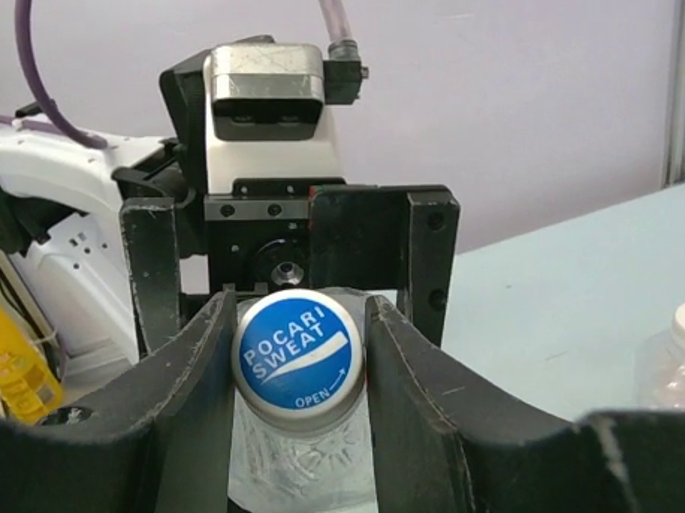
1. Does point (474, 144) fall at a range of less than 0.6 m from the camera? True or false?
False.
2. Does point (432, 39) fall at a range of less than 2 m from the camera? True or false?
True.
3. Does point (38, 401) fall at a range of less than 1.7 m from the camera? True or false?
True.
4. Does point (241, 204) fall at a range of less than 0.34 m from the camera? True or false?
True.
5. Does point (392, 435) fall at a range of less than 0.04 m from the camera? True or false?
False.
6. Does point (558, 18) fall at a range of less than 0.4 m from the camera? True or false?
False.
